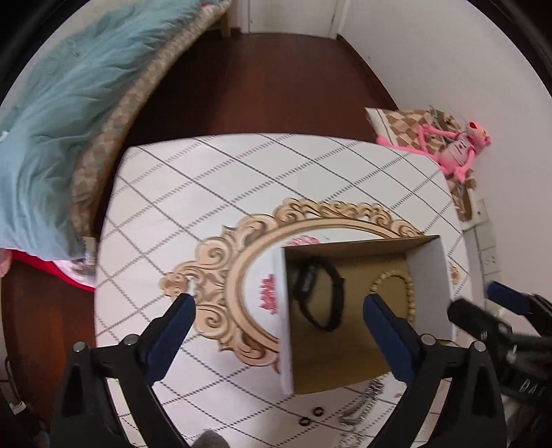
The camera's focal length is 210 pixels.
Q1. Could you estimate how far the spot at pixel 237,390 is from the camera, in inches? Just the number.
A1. 7.2

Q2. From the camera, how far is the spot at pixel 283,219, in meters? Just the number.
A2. 0.248

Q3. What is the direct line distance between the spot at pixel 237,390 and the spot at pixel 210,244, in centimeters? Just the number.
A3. 17.0

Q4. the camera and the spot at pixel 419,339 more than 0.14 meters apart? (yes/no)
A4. no

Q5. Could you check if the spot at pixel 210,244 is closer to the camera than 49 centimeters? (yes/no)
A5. yes

